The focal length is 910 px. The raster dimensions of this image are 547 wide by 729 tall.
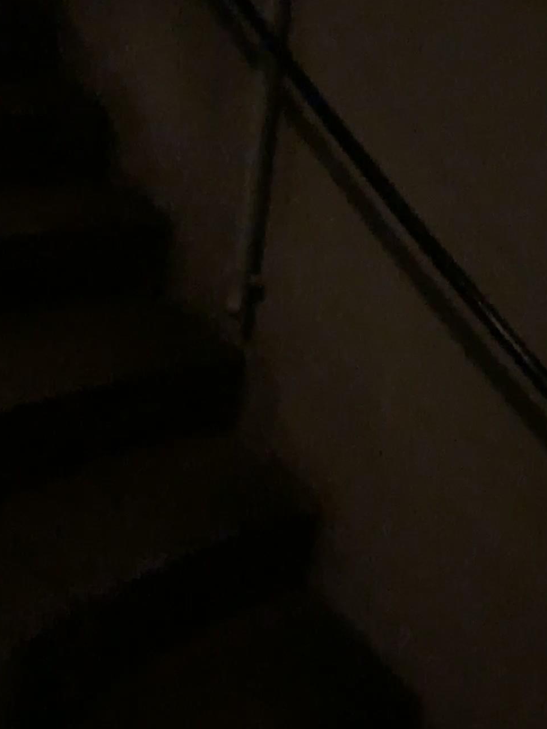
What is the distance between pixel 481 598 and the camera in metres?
1.38

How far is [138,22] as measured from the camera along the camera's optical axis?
1.98 metres

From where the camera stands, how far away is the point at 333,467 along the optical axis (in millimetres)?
1650

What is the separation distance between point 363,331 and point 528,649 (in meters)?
0.55

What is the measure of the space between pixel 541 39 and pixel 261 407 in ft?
3.01

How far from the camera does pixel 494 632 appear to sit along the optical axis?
1.37 m

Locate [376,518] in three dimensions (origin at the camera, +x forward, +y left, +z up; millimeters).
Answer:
(1565, -175, -262)

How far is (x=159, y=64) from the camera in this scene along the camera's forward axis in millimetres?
1946

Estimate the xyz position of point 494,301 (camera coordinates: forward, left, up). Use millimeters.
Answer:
(1277, -311, 88)

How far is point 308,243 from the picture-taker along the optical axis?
1.63 meters

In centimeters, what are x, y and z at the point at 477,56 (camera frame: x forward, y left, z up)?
(124, -28, 42)

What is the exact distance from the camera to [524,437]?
1.27 meters

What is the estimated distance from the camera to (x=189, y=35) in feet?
6.02

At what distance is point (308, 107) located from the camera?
1.57 meters
